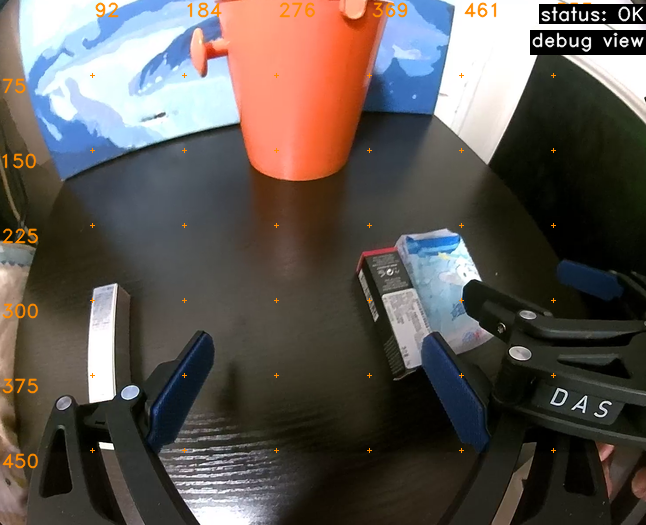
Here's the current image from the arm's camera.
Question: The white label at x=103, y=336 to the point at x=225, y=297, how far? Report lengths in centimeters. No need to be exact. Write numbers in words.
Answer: Eight centimetres.

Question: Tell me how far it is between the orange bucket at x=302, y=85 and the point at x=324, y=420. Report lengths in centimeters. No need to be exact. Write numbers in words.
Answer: Eighteen centimetres.

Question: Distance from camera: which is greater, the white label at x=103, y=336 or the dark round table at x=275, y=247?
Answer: The dark round table.

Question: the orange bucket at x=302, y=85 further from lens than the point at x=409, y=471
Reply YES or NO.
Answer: YES.

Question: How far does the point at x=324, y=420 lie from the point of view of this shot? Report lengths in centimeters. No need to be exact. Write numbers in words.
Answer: Twelve centimetres.

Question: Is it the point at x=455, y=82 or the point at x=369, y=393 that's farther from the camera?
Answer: The point at x=455, y=82.

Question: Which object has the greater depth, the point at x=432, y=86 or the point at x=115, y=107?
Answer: The point at x=432, y=86.

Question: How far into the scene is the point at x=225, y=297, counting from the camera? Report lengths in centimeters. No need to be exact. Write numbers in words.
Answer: Fifteen centimetres.

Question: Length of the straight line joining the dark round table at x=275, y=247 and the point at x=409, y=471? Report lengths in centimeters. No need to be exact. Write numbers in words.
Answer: Fifteen centimetres.

